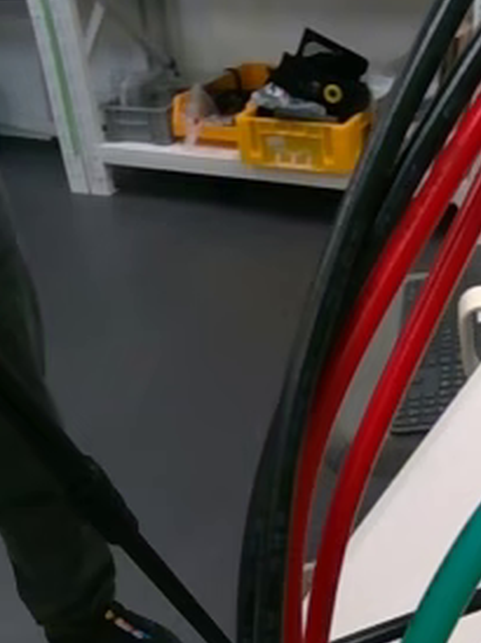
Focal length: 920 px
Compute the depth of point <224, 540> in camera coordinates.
Roughly 1.63 m
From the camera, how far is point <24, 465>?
Roughly 1.18 m
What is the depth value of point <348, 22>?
Roughly 3.06 m
